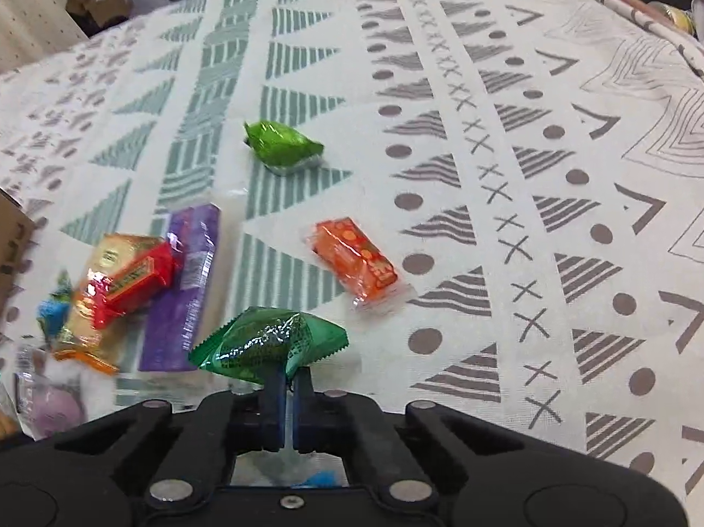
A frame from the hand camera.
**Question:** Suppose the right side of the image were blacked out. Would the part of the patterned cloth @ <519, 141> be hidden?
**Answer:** Yes

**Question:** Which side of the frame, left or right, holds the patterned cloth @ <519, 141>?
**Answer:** Right

